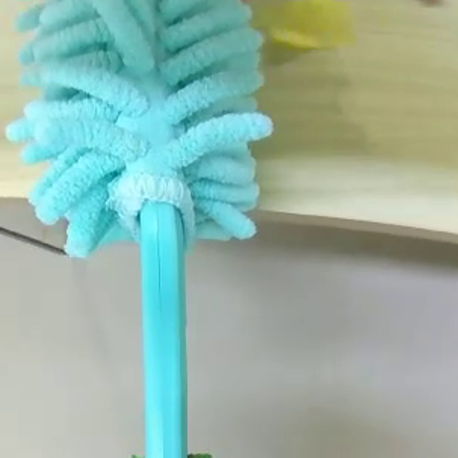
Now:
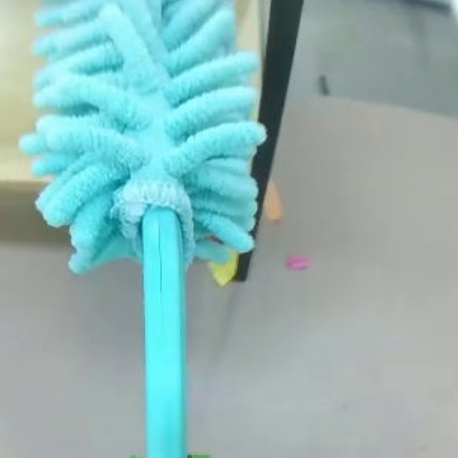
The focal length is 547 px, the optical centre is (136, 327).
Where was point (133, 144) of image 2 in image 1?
moved
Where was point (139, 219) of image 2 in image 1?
moved
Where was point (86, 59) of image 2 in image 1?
moved
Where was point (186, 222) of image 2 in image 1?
moved
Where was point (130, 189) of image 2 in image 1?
moved
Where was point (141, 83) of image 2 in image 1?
moved
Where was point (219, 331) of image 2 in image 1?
out of view
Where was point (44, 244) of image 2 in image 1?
[373, 258]
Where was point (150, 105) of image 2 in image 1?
moved
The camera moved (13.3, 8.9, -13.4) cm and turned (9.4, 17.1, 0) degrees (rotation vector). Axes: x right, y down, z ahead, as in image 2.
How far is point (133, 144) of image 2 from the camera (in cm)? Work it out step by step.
Match in image 1: it moved, so can't triangulate
Depth ≈ 12.5 cm
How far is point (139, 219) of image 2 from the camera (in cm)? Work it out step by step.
Match in image 1: it moved, so can't triangulate
Depth ≈ 13.0 cm
